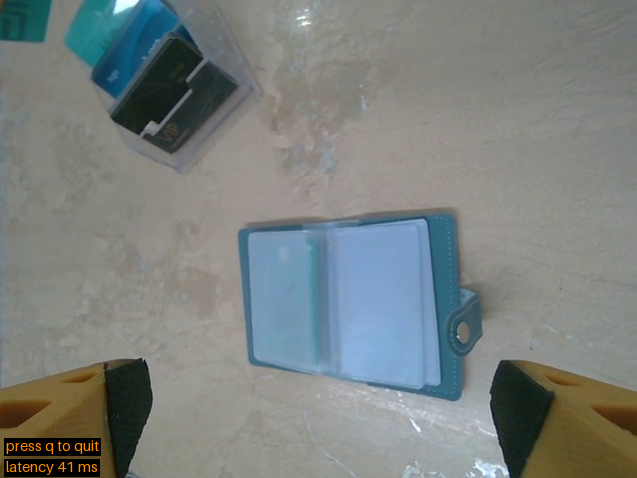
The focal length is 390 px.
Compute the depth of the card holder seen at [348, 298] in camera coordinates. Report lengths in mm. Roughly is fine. 249 millimetres
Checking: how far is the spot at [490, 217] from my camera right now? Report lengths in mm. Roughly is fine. 212 millimetres
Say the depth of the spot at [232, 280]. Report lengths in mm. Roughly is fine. 313 millimetres
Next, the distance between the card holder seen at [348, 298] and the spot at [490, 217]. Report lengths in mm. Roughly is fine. 97 millimetres
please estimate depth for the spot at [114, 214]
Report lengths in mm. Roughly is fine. 399 millimetres
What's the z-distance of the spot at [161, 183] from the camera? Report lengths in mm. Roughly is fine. 357 millimetres
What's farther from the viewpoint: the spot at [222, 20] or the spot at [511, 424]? the spot at [222, 20]
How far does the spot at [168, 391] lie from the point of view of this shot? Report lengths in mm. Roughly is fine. 360 millimetres
